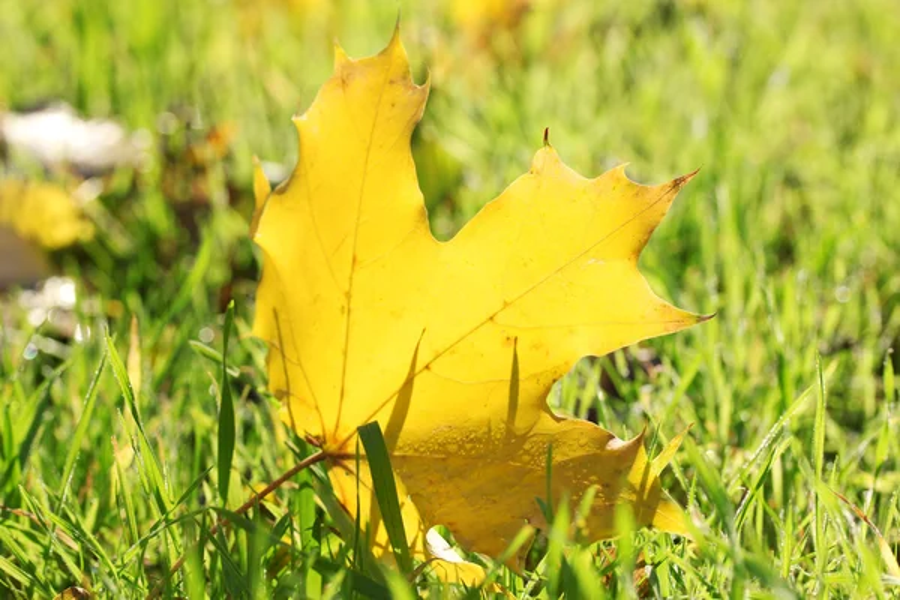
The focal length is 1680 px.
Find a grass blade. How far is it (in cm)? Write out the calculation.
Location: (225, 413)
Opposite edges: (225, 504), (231, 300)
Size in the image = √((231 - 225)² + (504 - 300)²) = 204 px
Physical size ≈ 5.1 cm
Distance from the camera = focal length × physical size / size in the image = 1680 × 5.1 / 204 = 42.0 cm
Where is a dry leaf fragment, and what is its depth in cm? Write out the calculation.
Location: (453, 317)
Opposite edges: (305, 114), (611, 533)
Size in the image = √((611 - 305)² + (533 - 114)²) = 519 px
Physical size ≈ 12.3 cm
Distance from the camera = focal length × physical size / size in the image = 1680 × 12.3 / 519 = 39.8 cm
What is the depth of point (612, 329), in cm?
39.2
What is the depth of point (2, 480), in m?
0.447
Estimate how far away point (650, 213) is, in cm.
38.5
